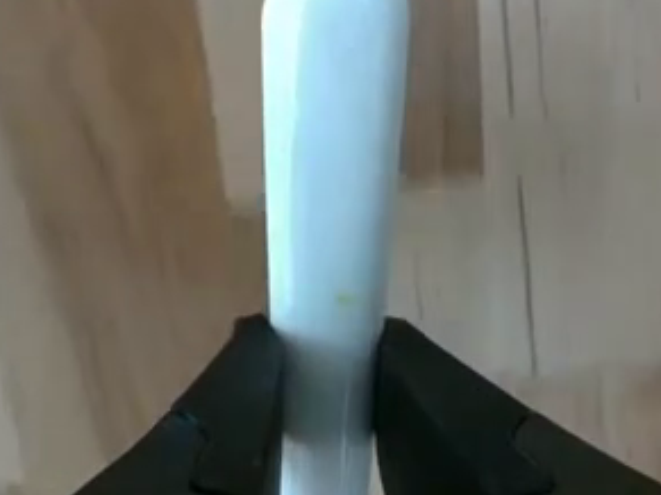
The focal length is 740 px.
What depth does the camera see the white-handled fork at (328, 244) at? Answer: Around 0.095m
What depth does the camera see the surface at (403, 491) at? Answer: Around 0.085m
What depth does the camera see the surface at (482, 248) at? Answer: Around 0.134m
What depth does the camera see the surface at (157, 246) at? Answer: Around 0.126m
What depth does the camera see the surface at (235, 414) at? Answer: Around 0.073m
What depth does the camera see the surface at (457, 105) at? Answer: Around 0.126m
